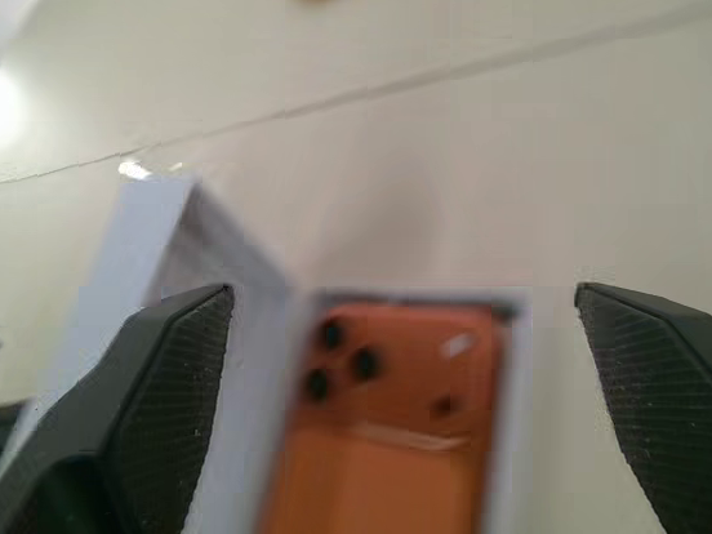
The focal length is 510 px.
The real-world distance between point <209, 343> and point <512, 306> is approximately twelve centimetres.
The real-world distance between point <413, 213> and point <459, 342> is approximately eight centimetres.
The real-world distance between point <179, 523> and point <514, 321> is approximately thirteen centimetres.
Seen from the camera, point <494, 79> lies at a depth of twenty-four centimetres.
